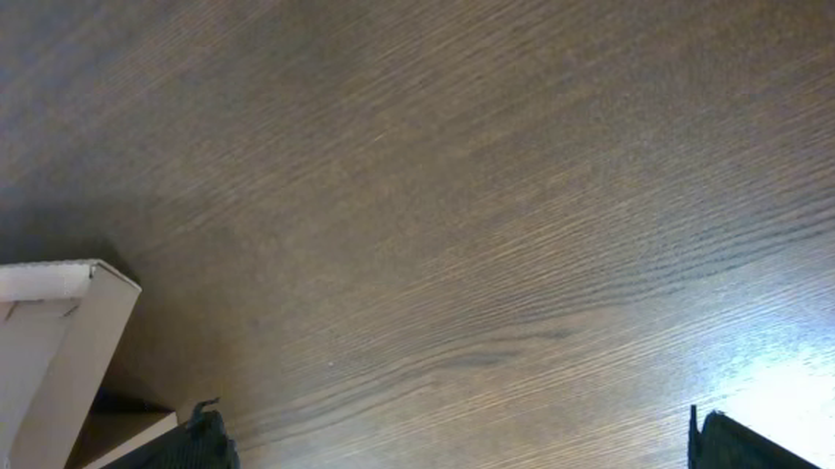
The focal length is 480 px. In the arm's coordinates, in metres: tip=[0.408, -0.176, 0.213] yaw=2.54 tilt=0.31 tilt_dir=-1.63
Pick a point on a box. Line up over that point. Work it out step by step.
Box: pixel (66, 299)
Going straight down, the gripper lands at: (521, 261)
Gap right in the picture ~ -0.336 m
Gap up in the picture ~ -0.038 m
Picture right, in the arm's axes = (cos(yaw), sin(yaw)) = (cos(2.54), sin(2.54)) = (-0.824, 0.566)
Picture up, in the arm's axes = (-sin(yaw), cos(yaw)) = (-0.566, -0.824)
Move = gap right * picture right + gap up * picture up = -0.336 * (-0.824, 0.566) + (-0.038) * (-0.566, -0.824) = (0.298, -0.159) m
Target = tip + move = (0.408, -0.176) + (0.298, -0.159) = (0.706, -0.335) m
Length of the move = sqrt(0.298**2 + (-0.159)**2) = 0.338 m
Lined up to begin with (within 0.02 m)? 0.338 >= 0.02, so no
